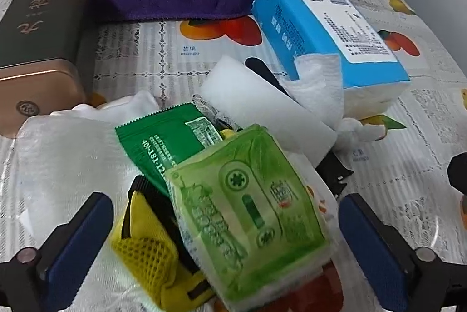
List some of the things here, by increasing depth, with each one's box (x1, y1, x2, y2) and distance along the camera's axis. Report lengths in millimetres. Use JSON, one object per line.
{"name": "white foam roll", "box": [200, 55, 337, 166], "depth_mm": 152}
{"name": "green sachet packet", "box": [116, 103, 221, 196], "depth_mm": 154}

